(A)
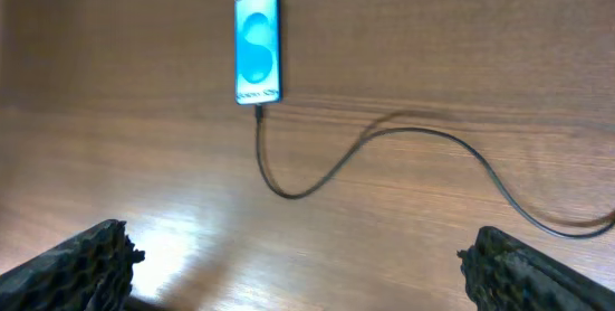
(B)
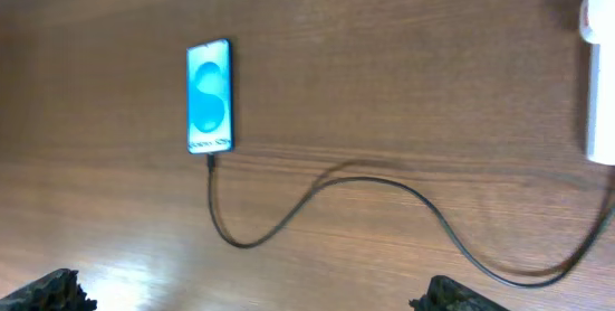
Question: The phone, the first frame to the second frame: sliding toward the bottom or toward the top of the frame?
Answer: toward the bottom

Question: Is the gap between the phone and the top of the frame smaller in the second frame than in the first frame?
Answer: no

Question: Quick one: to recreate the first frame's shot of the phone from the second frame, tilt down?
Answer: yes

